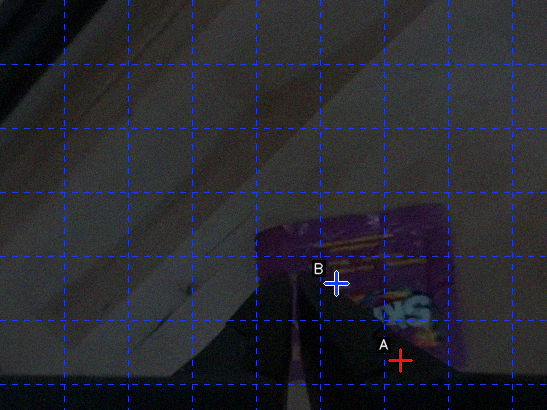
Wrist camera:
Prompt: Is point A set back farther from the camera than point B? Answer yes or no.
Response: No

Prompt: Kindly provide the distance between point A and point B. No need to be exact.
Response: 5 inches

